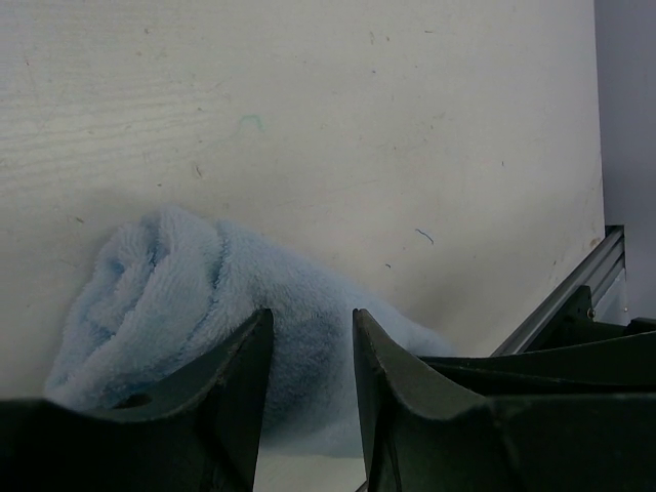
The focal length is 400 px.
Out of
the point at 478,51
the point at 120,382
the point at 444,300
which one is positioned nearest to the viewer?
the point at 120,382

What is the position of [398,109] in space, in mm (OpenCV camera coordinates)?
(42, -92, 261)

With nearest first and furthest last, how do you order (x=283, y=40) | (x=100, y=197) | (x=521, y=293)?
(x=100, y=197)
(x=283, y=40)
(x=521, y=293)

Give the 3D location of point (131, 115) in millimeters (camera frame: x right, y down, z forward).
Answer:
(-79, -52, 154)

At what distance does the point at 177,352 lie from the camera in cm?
13.2

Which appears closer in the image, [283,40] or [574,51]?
[283,40]

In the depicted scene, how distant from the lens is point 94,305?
13.8cm

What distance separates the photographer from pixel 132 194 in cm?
15.5

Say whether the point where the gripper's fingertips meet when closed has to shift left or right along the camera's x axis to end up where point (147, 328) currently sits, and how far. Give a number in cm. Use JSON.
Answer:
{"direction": "left", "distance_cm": 5.2}

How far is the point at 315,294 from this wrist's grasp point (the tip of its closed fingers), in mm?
10

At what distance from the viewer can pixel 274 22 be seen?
195 mm

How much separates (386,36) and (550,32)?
28.8 cm

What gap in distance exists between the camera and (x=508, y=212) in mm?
374

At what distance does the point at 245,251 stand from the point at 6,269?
77 millimetres

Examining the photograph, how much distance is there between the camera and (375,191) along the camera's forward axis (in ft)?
0.817

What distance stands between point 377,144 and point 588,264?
43.1cm

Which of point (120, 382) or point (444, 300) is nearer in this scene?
point (120, 382)

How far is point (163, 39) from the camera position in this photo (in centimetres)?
16.0

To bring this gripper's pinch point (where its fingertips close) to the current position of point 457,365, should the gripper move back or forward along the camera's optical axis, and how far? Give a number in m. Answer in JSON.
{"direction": "forward", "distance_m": 0.028}

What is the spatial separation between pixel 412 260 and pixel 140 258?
0.602ft

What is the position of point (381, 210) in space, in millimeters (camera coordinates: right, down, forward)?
(30, -25, 254)

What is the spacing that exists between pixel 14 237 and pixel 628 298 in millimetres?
809

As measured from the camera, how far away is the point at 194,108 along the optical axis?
0.170 m

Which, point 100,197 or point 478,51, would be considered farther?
point 478,51

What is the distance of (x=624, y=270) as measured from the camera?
2.133 ft

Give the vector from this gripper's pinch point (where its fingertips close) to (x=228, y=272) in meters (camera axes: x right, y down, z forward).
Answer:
(-0.029, -0.016, -0.008)

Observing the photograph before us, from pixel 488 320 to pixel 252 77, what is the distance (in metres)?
0.282
